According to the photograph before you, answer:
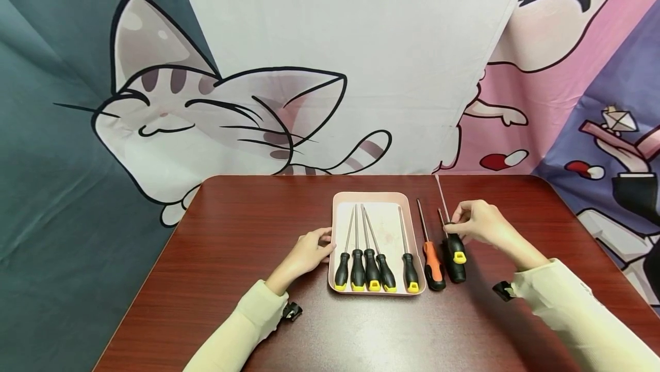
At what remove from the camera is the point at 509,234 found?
36.2cm

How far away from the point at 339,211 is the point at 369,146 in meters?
0.20

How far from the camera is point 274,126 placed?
0.58 meters

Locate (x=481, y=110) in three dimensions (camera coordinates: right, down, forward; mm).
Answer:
(329, -185, 527)

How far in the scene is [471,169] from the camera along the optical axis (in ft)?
2.26

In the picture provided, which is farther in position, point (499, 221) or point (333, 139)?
point (333, 139)

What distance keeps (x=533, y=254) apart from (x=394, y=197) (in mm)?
342

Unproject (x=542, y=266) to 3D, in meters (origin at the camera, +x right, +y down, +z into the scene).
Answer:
(0.285, 0.119, 0.324)

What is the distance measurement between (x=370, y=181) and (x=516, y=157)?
0.39m

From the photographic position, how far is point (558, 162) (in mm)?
581

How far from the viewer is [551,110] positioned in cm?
47.9

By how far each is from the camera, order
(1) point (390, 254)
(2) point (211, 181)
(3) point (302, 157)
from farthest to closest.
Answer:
(2) point (211, 181) → (3) point (302, 157) → (1) point (390, 254)

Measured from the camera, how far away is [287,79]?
1.569 feet

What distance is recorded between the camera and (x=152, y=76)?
18.71 inches

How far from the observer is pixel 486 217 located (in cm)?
39.7

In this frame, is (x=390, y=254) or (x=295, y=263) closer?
(x=295, y=263)

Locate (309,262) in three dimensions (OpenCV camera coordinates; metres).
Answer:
(-0.039, 0.151, 0.434)

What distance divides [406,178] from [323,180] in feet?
0.83

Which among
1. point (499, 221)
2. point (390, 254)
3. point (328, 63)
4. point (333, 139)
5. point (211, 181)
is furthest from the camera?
point (211, 181)

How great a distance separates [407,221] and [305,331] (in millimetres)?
329

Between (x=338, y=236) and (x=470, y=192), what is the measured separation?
15.38 inches

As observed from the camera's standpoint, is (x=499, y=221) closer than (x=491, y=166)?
Yes

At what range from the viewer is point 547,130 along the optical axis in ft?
1.71
